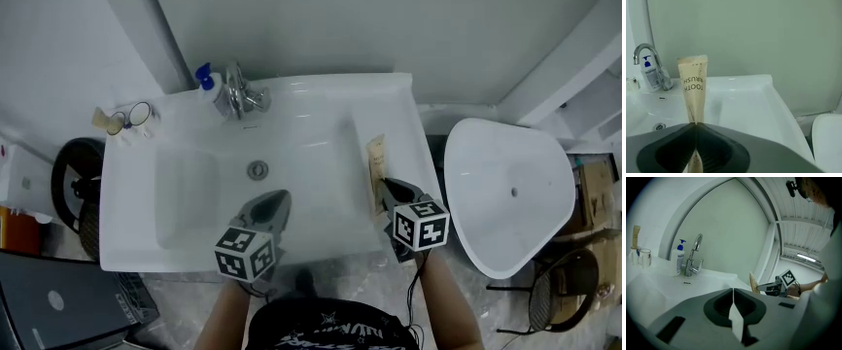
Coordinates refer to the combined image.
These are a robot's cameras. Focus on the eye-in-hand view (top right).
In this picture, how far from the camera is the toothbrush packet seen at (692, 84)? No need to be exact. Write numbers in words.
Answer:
Twelve centimetres.
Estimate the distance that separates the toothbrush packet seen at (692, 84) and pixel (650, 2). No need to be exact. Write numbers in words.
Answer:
Eighty centimetres.
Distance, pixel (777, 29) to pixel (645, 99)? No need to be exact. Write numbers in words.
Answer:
Eighty-four centimetres.
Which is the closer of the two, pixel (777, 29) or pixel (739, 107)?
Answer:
Pixel (739, 107).
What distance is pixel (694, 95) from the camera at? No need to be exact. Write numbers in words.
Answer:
Eleven centimetres.
